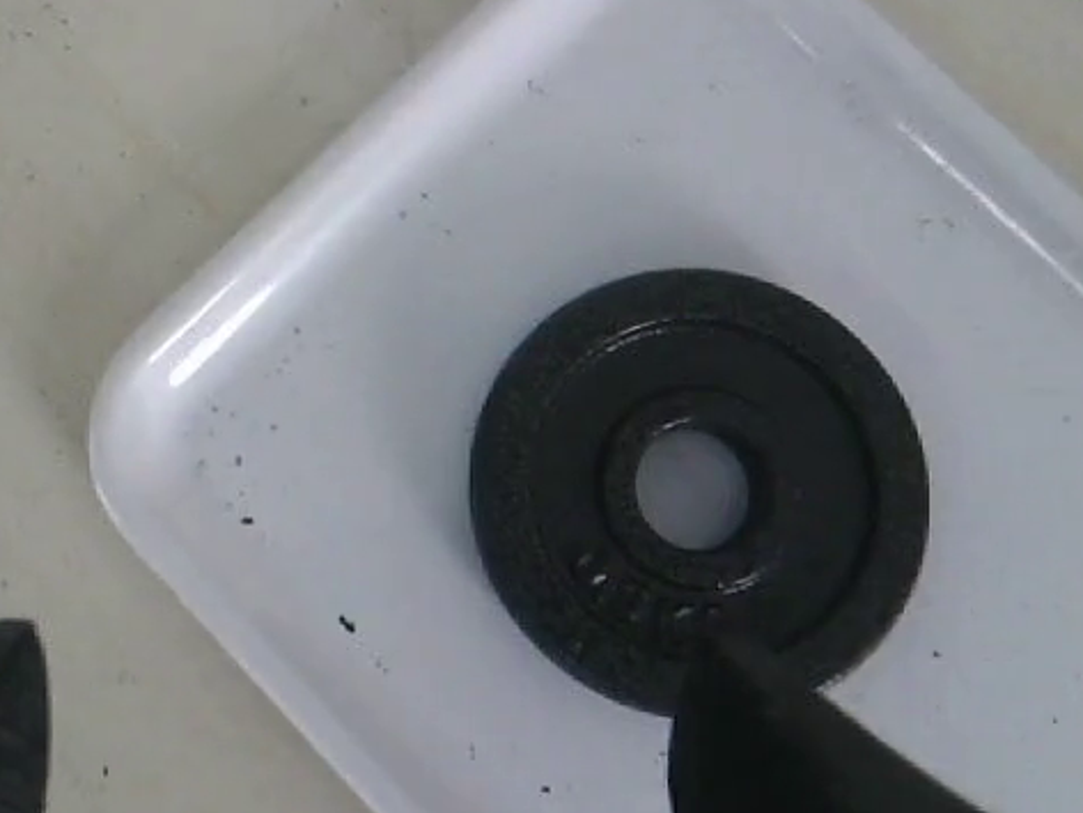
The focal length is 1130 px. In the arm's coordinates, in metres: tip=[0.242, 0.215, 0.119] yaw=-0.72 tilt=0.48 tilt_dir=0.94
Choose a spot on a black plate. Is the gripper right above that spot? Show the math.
Black plate: pixel (698, 490)
Spot straight below the gripper: (391, 620)
Offset right in the picture ≈ 0.065 m
Offset up in the picture ≈ 0.029 m
Picture right, in the arm's axes = (cos(yaw), sin(yaw)) = (cos(-0.72), sin(-0.72)) = (0.752, -0.659)
Picture up, in the arm's axes = (-sin(yaw), cos(yaw)) = (0.659, 0.752)
Move = offset right · picture right + offset up · picture up = 0.065 · (0.752, -0.659) + 0.029 · (0.659, 0.752) = (0.068, -0.021) m
New position = tip + move = (0.242, 0.215) + (0.068, -0.021) = (0.310, 0.194) m
Length of the move = √(0.068² + (-0.021)²) = 0.071 m
Lined up (within 0.02 m)? 0.071 ≥ 0.02, so no
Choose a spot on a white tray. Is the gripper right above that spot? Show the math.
White tray: pixel (340, 426)
Spot straight below the gripper: (391, 620)
Offset right in the picture ≈ -0.012 m
Offset up in the picture ≈ 0.041 m
Picture right, in the arm's axes = (cos(yaw), sin(yaw)) = (cos(-0.72), sin(-0.72)) = (0.752, -0.659)
Picture up, in the arm's axes = (-sin(yaw), cos(yaw)) = (0.659, 0.752)
Move = offset right · picture right + offset up · picture up = -0.012 · (0.752, -0.659) + 0.041 · (0.659, 0.752) = (0.018, 0.039) m
New position = tip + move = (0.242, 0.215) + (0.018, 0.039) = (0.260, 0.254) m
Length of the move = √(0.018² + 0.039²) = 0.043 m
Lined up (within 0.02 m)? 0.043 ≥ 0.02, so no
